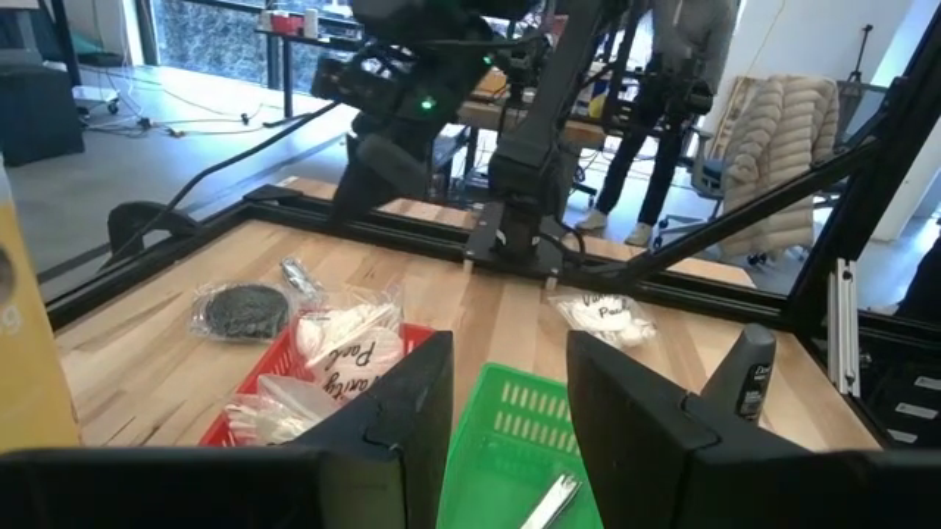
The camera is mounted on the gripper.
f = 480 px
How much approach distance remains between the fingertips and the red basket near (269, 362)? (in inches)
7.3in more.
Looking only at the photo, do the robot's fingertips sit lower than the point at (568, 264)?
Yes.
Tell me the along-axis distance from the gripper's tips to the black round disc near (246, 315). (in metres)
Looks like 0.304m.
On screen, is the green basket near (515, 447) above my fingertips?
No.
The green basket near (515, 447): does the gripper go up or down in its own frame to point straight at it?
Move down.
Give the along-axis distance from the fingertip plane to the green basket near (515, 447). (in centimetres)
Approximately 19.5cm.
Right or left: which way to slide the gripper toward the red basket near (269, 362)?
The answer is left.
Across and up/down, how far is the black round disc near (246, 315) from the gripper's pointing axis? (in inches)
Move the gripper 8.8in left and 5.4in down.
